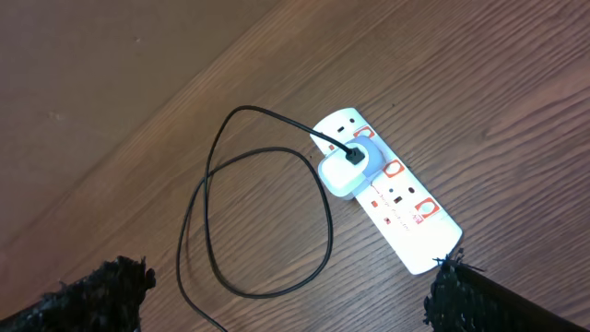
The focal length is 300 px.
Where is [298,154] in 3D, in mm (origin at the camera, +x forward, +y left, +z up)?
(407, -8, 14)

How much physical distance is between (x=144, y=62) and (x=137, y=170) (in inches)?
7.46

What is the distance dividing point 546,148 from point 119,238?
0.61 metres

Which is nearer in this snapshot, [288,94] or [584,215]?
[584,215]

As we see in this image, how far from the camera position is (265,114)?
1.488ft

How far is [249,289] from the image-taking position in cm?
38.7

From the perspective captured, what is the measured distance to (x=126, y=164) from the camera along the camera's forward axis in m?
0.56

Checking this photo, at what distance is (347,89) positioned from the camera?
0.41 m

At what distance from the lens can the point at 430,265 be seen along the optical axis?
29.0 cm

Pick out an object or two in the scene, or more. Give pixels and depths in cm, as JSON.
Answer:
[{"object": "strip", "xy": [392, 195], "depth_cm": 31.9}, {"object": "white adapter", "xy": [344, 171], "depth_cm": 31.8}]

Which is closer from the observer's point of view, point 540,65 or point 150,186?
point 540,65

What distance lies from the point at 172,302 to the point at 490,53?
1.723 feet

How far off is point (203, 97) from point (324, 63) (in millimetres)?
221

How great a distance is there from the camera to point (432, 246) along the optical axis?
0.29 m

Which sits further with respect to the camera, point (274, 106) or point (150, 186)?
point (150, 186)

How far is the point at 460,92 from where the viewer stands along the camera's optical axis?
0.34 metres

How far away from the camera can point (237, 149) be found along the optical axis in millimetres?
458

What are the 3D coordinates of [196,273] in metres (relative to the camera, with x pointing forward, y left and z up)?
(0.427, 0.137, -0.156)
